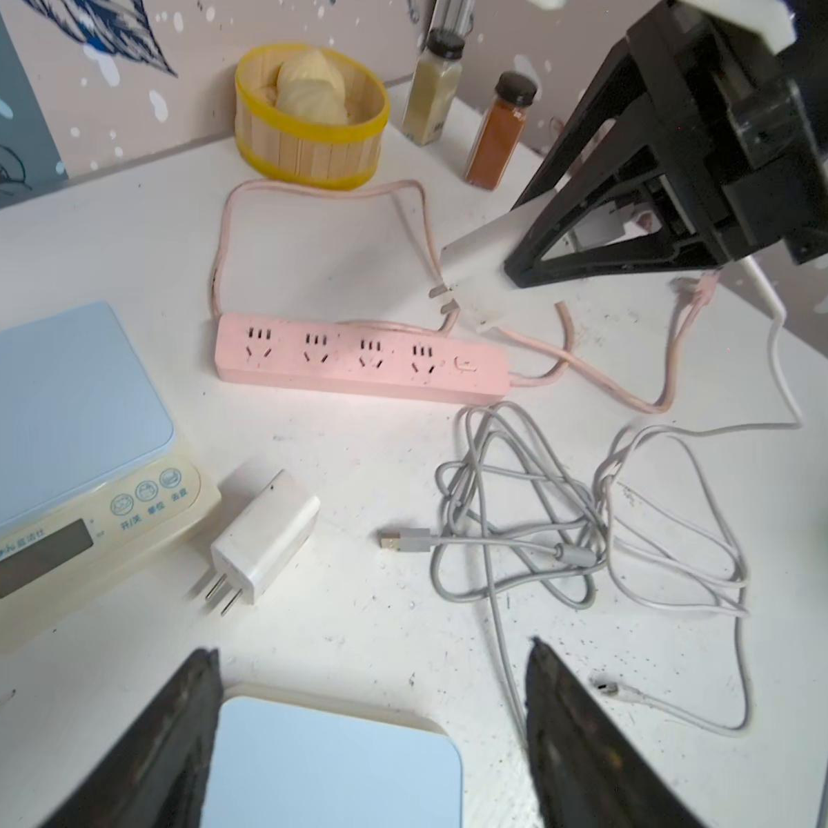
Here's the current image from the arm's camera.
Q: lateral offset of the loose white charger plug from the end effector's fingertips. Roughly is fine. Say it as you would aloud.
fifty-one millimetres left
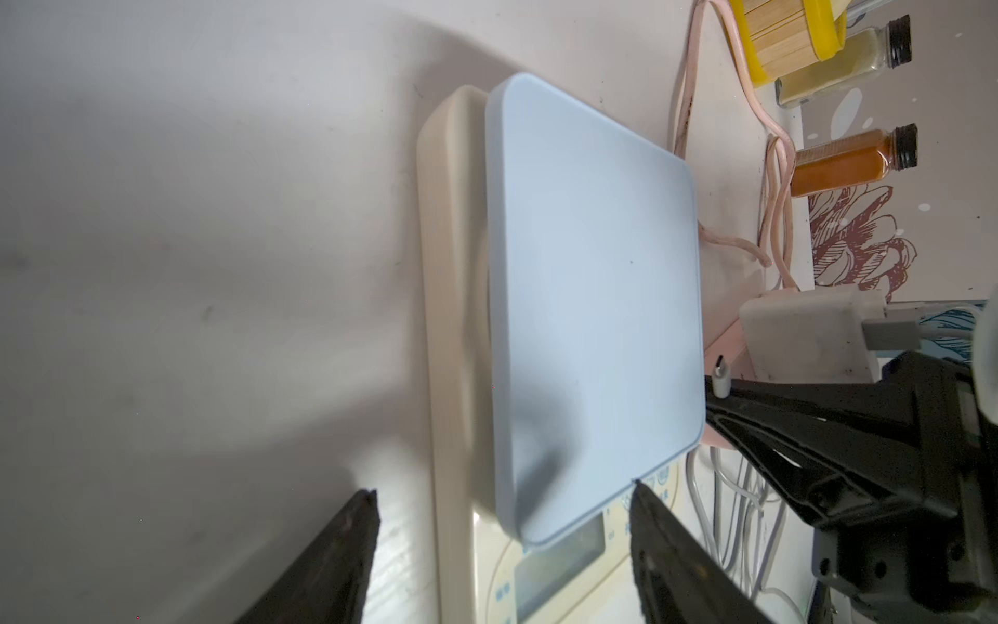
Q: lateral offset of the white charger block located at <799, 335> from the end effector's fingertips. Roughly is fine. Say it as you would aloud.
one hundred eighty-seven millimetres right
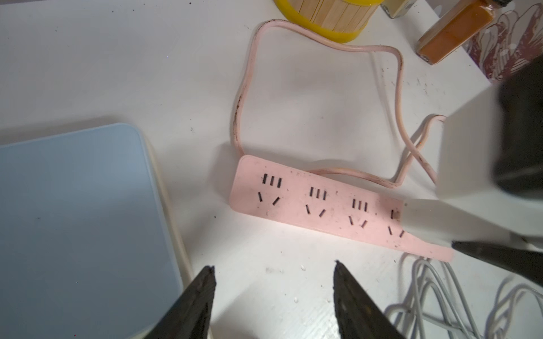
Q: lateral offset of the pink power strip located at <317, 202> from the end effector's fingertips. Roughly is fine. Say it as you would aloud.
forty-one millimetres right
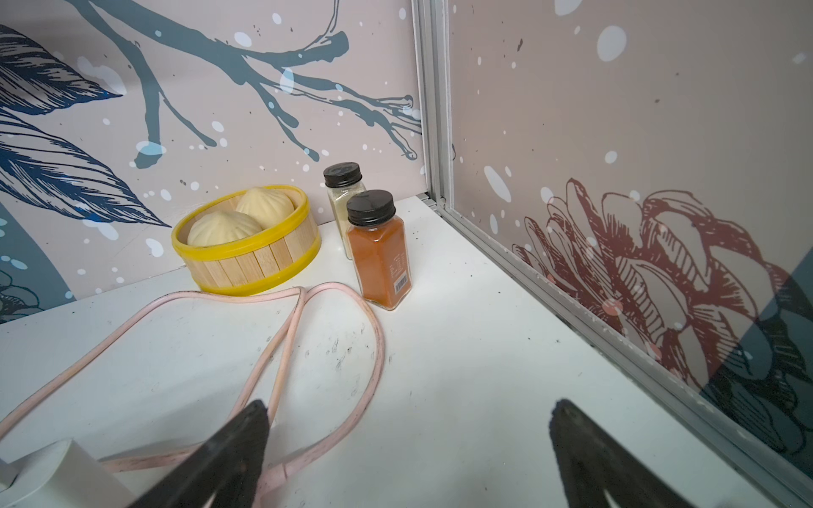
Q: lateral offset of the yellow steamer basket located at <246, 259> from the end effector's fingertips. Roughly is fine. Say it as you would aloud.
one hundred eighty-one millimetres left
